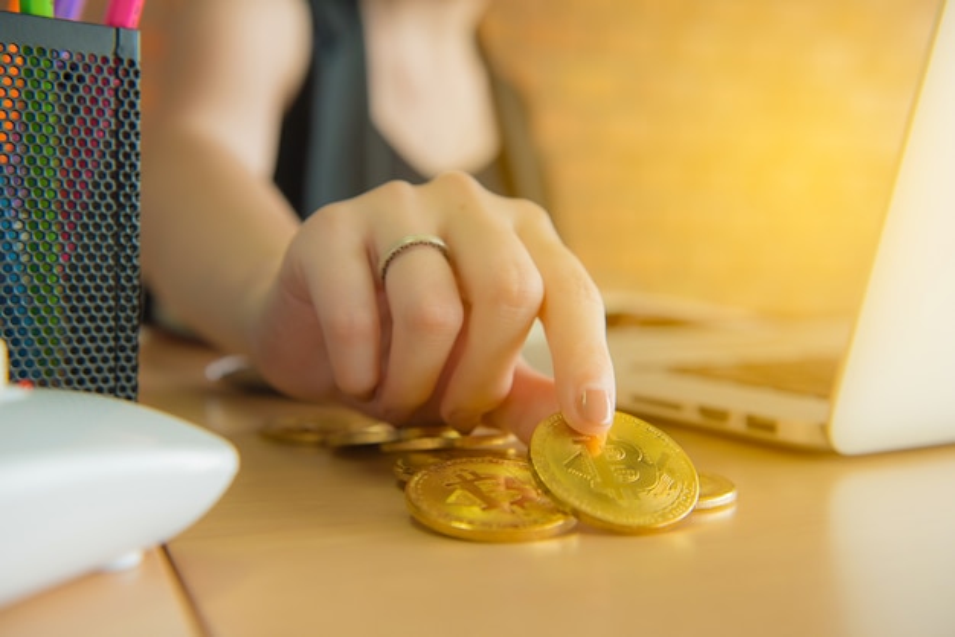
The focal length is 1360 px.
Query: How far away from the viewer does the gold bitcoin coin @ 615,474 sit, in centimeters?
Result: 30.5 centimetres
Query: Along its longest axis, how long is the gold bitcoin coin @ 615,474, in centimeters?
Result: 3.9 centimetres
